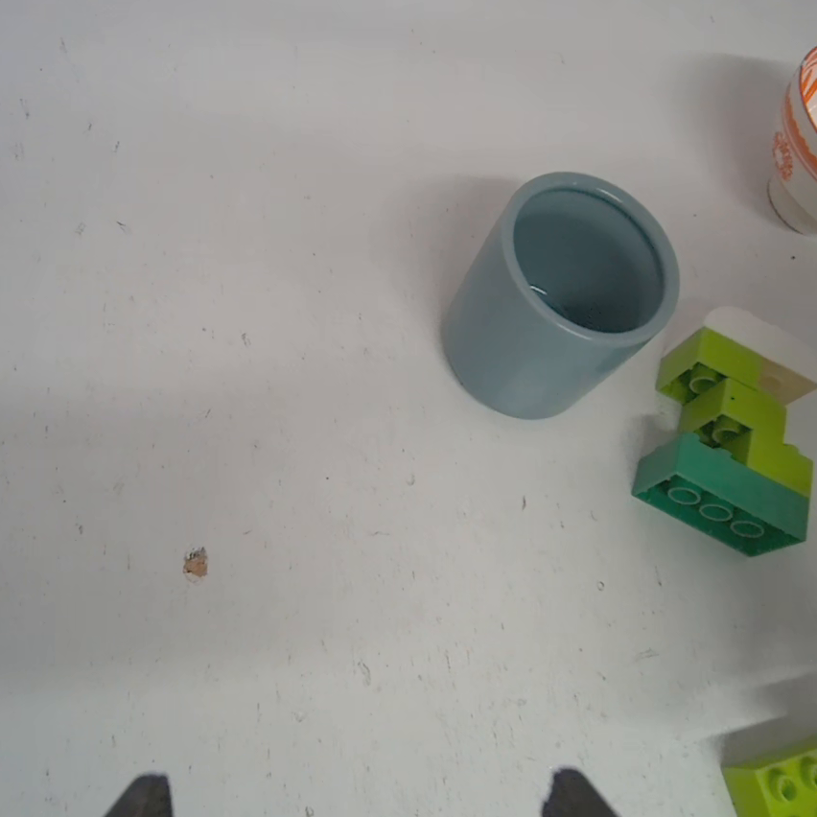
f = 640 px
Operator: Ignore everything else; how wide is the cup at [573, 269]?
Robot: 2.8 inches
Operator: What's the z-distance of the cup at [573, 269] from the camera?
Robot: 11.6 inches
